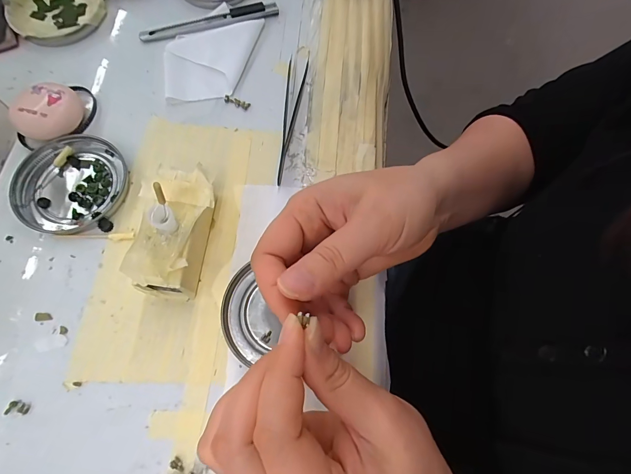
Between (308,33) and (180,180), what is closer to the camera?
(180,180)

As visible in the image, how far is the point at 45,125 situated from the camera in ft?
0.834

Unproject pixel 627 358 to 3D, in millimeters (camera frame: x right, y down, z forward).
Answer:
(149, 58, 162)

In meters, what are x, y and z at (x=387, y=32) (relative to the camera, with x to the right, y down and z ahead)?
(0.070, -0.197, 0.328)

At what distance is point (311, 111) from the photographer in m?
0.286

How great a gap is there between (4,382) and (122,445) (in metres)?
0.086

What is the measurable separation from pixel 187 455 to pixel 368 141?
25.3 cm

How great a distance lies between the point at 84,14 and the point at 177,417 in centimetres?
35.8

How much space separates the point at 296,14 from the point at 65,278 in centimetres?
29.9

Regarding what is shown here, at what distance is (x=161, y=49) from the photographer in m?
0.300

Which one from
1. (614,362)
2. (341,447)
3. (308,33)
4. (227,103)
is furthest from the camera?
(308,33)

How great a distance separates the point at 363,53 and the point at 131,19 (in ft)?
0.702

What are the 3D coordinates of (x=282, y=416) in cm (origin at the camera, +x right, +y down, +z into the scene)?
(-1.2, 6.4, 12.1)

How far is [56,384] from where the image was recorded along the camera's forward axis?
21.2cm

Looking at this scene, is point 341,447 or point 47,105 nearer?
point 341,447

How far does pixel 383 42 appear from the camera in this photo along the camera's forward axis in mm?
320

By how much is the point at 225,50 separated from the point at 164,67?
5.5cm

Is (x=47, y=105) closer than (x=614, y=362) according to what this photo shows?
No

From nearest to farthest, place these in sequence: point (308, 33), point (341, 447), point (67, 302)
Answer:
point (341, 447) < point (67, 302) < point (308, 33)

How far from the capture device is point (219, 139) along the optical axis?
0.275 m

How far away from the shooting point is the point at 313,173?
0.880ft

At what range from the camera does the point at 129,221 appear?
0.250m

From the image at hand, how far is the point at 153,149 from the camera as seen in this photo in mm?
269
